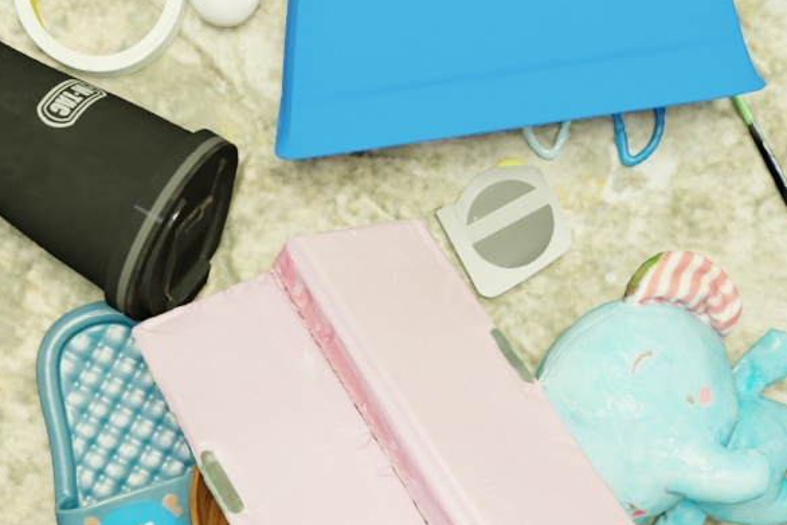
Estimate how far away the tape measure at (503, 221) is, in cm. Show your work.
Edges: (479, 174), (534, 275)
Actual size ~ 6.4 cm
Size in pixels = sqrt((534 - 479)**2 + (275 - 174)**2) = 115 px
Focal length ~ 1230 px
Distance = focal length * actual size / size in pixels = 1230 * 6.4 / 115 = 68.5 cm
